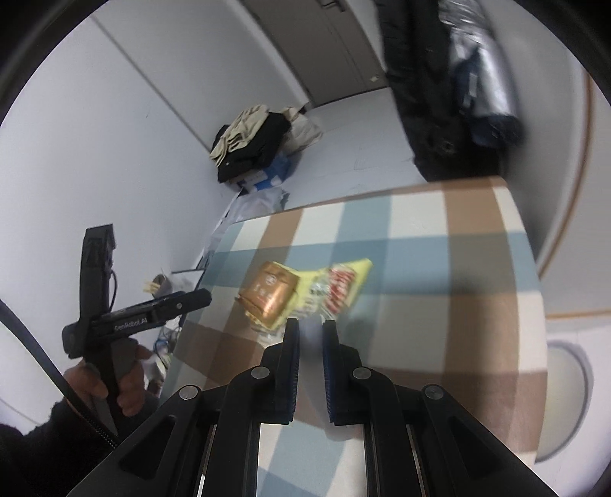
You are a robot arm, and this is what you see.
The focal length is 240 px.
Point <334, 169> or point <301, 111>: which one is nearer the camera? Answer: point <334, 169>
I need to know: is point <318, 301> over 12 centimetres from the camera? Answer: yes
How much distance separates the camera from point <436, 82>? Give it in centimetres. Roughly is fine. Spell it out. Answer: twenty-one centimetres
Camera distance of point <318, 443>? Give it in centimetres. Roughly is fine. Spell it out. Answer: fifteen centimetres
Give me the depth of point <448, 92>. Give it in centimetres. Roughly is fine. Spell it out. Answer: twenty-one centimetres
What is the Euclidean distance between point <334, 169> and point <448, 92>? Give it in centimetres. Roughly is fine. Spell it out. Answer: one hundred centimetres
